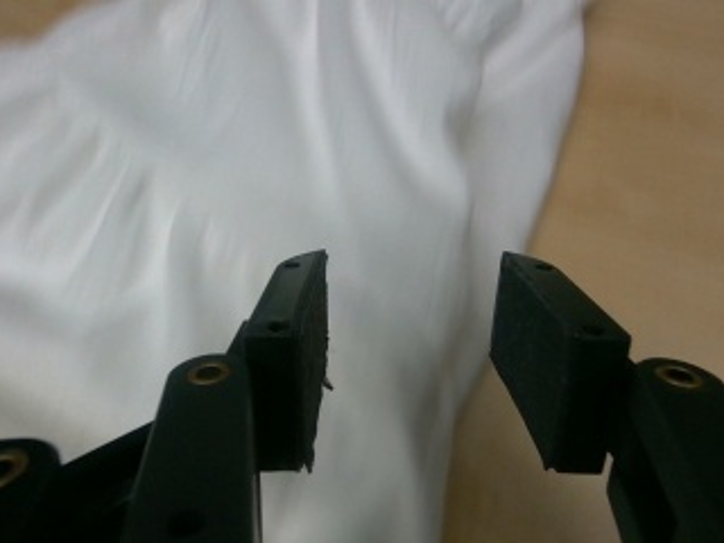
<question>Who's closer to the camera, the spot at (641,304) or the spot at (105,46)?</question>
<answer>The spot at (641,304) is closer.</answer>
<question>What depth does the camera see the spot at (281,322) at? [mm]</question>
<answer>It's roughly 75 millimetres from the lens.</answer>
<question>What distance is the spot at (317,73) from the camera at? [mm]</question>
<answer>About 242 millimetres.</answer>
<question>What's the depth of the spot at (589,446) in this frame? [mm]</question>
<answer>It's roughly 75 millimetres from the lens.</answer>
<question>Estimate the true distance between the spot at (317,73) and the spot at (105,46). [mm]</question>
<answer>Looks like 128 millimetres.</answer>
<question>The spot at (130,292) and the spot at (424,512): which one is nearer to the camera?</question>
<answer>I'd say the spot at (424,512).</answer>
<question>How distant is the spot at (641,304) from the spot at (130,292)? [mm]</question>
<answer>Best guess: 184 millimetres.</answer>
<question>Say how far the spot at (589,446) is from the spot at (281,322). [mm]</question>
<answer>Somewhere around 51 millimetres.</answer>
